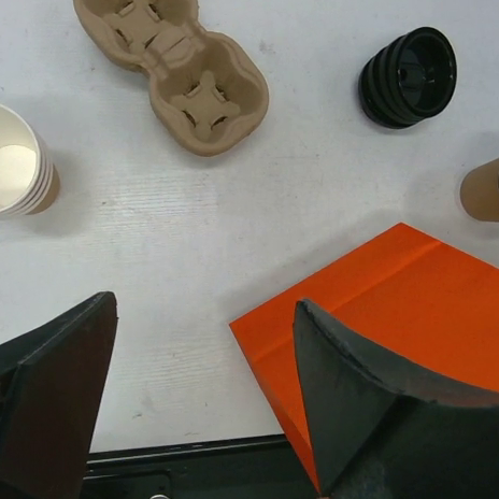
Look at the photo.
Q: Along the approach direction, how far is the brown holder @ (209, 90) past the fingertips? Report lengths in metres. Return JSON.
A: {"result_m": 0.337}
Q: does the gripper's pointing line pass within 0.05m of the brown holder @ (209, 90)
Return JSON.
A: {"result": false}
